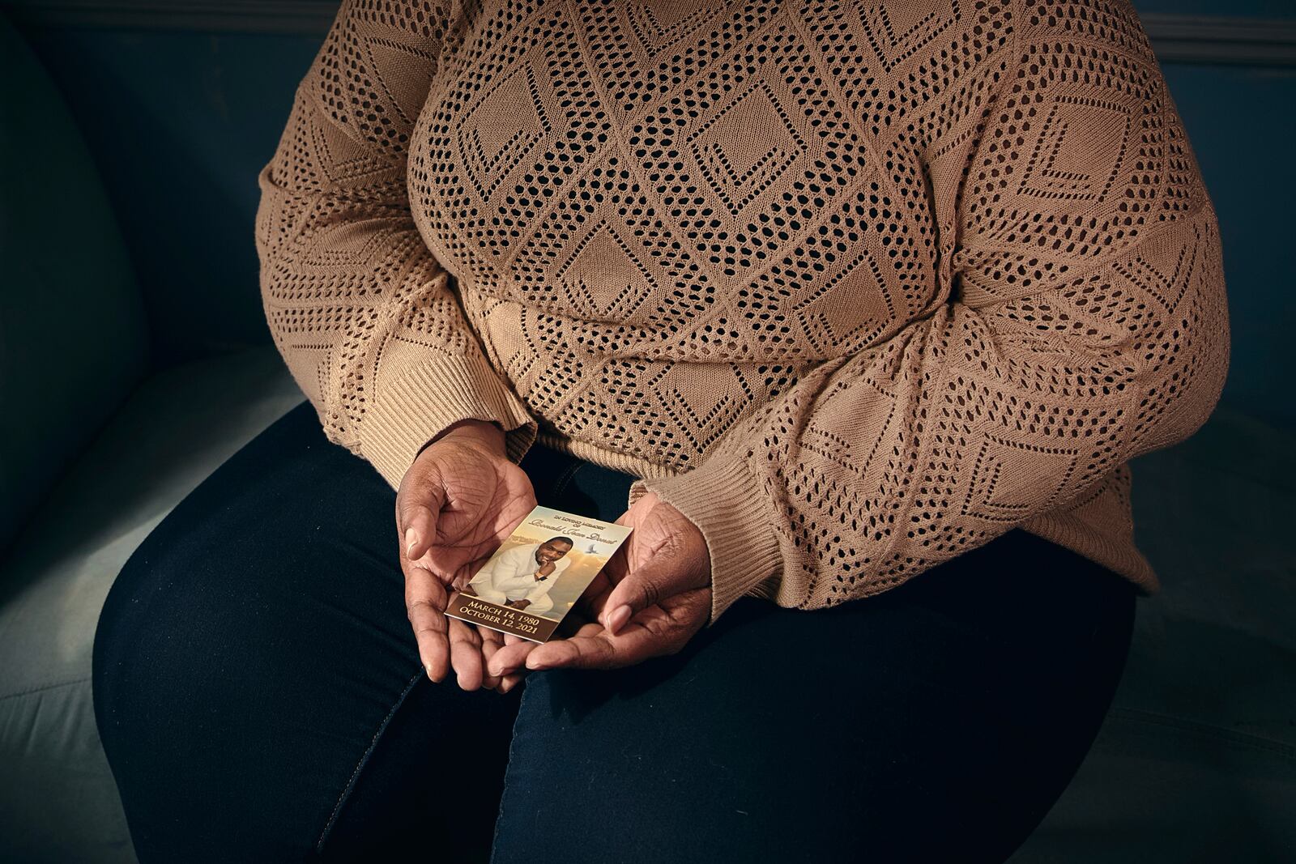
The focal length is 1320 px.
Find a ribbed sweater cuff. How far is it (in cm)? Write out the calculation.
Location: (440, 410)
Opposite edges: (360, 430), (516, 395)
Span in the image = sqrt((516 - 360)**2 + (430 - 395)**2) = 160 px
True span ~ 9.7 cm
Distance from the camera = focal length * true span / span in the image = 1320 * 9.7 / 160 = 80.0 cm
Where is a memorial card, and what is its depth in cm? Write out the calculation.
Location: (538, 574)
Opposite edges: (468, 622), (613, 522)
Span in the image = sqrt((613 - 468)**2 + (622 - 522)**2) = 176 px
True span ~ 9.5 cm
Distance from the camera = focal length * true span / span in the image = 1320 * 9.5 / 176 = 71.2 cm
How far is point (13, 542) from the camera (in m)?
1.019
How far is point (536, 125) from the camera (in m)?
0.720
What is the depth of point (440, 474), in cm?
75.1
